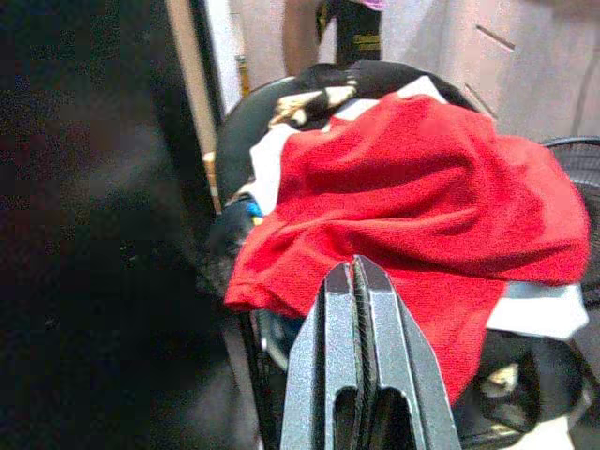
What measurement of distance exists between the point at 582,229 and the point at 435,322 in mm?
130

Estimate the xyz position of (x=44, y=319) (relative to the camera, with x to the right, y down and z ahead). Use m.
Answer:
(-0.150, 0.055, 0.221)

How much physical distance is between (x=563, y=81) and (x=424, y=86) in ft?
2.269

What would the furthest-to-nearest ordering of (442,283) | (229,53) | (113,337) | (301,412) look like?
(229,53), (113,337), (442,283), (301,412)

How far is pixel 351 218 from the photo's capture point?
0.268 m

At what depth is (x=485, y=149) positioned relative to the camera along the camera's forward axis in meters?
0.254

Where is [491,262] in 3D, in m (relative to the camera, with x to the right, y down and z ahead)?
(0.119, 0.025, 0.241)

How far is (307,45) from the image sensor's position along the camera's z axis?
99.1 cm

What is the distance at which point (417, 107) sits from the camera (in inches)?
10.41

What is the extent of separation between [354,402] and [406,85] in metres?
0.494

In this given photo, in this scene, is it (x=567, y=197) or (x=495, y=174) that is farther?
(x=567, y=197)

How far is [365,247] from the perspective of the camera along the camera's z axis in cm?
25.1

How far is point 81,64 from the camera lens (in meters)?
0.246

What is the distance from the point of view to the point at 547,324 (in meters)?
0.234

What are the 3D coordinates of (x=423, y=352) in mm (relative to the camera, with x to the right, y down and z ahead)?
(23, 25, 73)

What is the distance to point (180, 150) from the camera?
1.451ft

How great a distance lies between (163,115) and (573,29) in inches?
39.69

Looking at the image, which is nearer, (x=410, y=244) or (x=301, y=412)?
(x=301, y=412)

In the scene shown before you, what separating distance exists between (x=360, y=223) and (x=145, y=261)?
0.651 feet

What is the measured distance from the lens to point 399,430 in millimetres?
66

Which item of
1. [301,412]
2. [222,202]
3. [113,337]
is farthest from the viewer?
[222,202]

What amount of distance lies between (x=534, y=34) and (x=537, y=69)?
0.114 meters

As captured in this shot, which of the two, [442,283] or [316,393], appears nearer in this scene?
[316,393]
